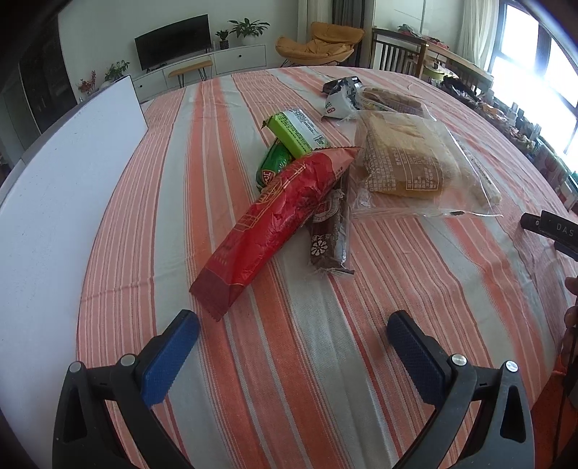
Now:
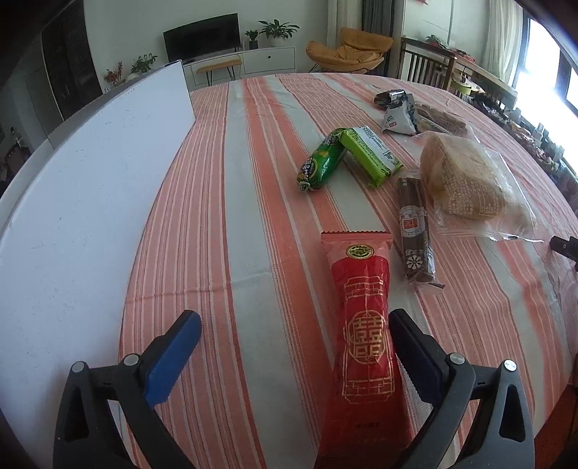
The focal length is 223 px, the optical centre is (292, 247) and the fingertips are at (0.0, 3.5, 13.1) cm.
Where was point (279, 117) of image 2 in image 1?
[220, 118]
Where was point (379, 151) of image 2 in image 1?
[310, 136]
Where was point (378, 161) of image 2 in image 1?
[307, 146]
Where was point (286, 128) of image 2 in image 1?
[225, 128]
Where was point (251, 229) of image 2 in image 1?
[174, 229]
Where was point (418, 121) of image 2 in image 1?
[362, 105]
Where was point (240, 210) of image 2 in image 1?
[168, 212]
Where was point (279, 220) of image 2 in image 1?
[198, 219]
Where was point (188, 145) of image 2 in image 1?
[137, 154]
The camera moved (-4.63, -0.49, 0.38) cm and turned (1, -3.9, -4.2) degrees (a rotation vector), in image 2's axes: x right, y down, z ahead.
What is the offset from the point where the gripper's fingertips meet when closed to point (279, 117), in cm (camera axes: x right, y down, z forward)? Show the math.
In image 1: (220, 118)
Lens distortion: too large to triangulate
Estimated depth ≈ 24.3 cm
Right of the camera ≈ -1.7 cm
Down from the camera ≈ -16.2 cm
From the fingertips = (right, down, depth) - fingertips = (-1.7, -16.2, 24.3) - (0.0, 3.5, 13.1) = (-1.7, -19.7, 11.2) cm
Between the fingers? no
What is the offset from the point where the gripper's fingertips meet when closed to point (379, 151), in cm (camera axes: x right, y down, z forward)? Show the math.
In image 1: (310, 136)
Lens distortion: too large to triangulate
Estimated depth ≈ 16.6 cm
Right of the camera ≈ 7.4 cm
Down from the camera ≈ -8.2 cm
From the fingertips = (right, down, depth) - fingertips = (7.4, -8.2, 16.6) - (0.0, 3.5, 13.1) = (7.4, -11.7, 3.5) cm
Between the fingers? no
